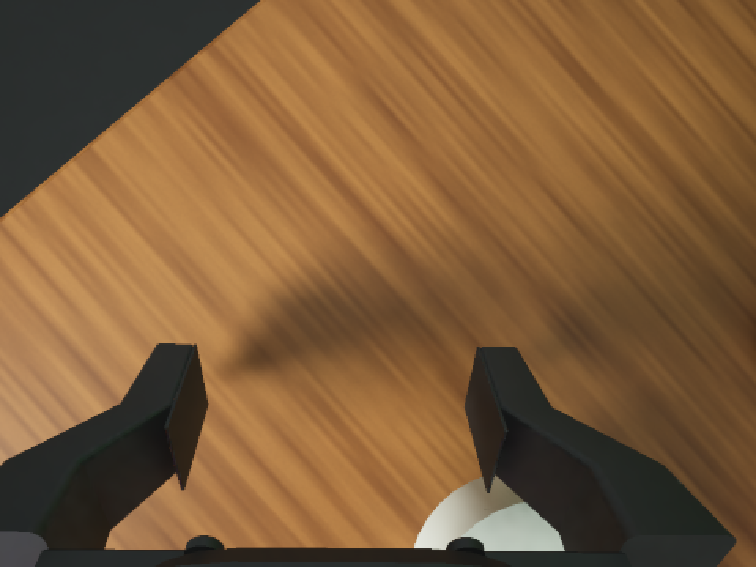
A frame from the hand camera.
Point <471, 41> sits 9.5 cm from the gripper's fingertips.
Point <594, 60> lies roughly 10.9 cm from the fingertips.
